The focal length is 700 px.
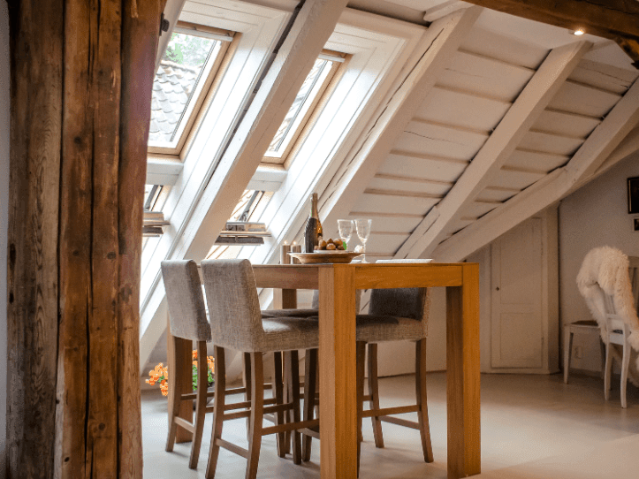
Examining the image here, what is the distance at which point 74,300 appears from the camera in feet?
6.88

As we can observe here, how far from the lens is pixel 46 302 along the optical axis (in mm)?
2136

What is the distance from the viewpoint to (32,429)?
7.16 ft

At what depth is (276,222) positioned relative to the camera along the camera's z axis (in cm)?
464

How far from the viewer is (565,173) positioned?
541cm

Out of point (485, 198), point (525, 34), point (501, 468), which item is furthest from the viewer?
point (485, 198)

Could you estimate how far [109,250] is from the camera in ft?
7.08

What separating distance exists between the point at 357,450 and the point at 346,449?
1.61 ft

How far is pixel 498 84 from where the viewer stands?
172 inches

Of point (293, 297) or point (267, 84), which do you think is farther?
point (293, 297)

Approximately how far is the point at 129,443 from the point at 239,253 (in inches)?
110

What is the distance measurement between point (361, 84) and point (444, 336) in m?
2.93

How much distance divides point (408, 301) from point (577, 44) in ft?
6.32

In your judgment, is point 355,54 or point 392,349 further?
point 392,349

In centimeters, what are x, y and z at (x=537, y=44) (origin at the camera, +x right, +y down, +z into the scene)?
(132, -118, 417)

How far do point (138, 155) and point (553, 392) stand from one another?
158 inches

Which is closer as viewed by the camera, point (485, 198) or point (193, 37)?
point (193, 37)

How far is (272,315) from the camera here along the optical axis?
361 centimetres

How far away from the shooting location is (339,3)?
3.24 meters

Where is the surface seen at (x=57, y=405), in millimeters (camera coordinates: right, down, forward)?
(-796, 502, 2127)

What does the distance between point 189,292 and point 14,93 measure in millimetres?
1330

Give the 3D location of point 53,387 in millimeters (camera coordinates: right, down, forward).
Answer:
(-816, 454, 2150)

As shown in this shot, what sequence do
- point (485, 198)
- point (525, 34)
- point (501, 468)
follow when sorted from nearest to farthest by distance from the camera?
point (501, 468) < point (525, 34) < point (485, 198)
